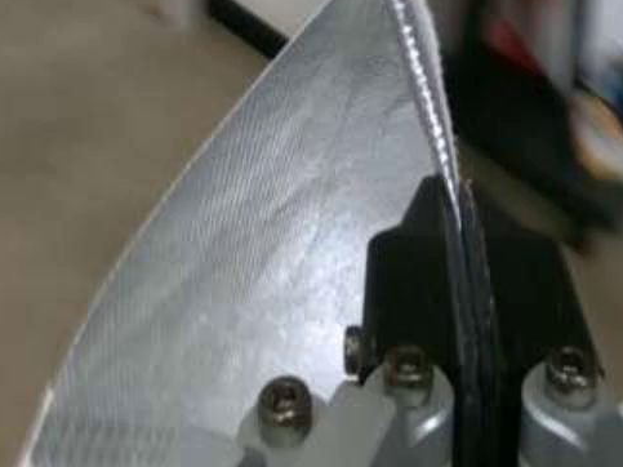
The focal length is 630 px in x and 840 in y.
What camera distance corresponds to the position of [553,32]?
984mm

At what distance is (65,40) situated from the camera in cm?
108.9

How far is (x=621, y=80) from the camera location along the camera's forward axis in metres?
1.092

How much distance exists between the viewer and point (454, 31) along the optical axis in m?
1.153

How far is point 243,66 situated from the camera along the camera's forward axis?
3.656ft

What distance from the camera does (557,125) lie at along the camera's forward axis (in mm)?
986

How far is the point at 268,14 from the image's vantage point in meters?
1.136

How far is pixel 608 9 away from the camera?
0.978 meters

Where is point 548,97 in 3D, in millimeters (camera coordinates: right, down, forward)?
(417, -178, 1043)

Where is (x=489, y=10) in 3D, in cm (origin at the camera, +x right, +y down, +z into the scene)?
(33.5, -31.2, 112.3)

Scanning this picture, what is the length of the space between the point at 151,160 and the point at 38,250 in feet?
0.625

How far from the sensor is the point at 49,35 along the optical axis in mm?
1088

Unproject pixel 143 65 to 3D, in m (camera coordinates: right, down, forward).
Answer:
(-0.271, -0.209, 1.072)
